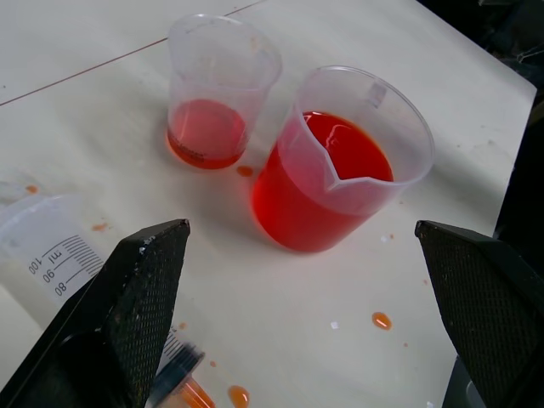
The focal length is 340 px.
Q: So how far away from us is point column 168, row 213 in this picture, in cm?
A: 25.3 cm, roughly.
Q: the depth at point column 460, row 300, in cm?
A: Approximately 8.0 cm.
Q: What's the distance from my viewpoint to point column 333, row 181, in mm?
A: It's about 189 mm away.
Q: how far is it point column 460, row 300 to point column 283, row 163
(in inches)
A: Roughly 5.9 in in a straight line.
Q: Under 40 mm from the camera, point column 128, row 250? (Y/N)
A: N
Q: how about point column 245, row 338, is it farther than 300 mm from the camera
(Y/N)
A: N
